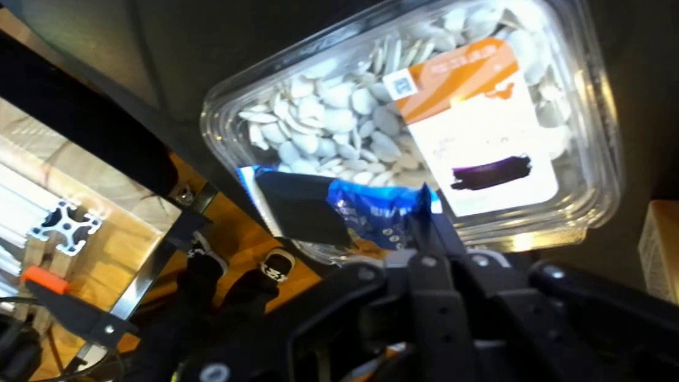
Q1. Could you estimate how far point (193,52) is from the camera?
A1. 0.292 m

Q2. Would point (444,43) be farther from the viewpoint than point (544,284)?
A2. Yep

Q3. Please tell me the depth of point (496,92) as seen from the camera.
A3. 0.174 m

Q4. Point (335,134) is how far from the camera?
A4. 0.225 m

